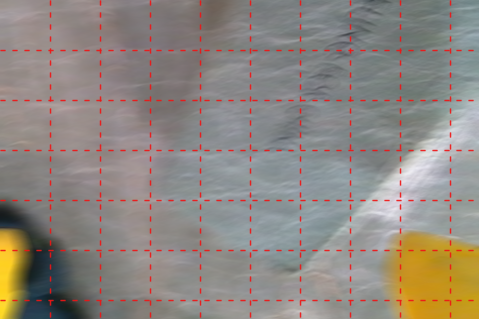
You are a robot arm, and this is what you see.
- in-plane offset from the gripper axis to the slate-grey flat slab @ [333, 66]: 3.3 cm to the right, then 3.6 cm up
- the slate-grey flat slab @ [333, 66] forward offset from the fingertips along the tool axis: 2.8 cm
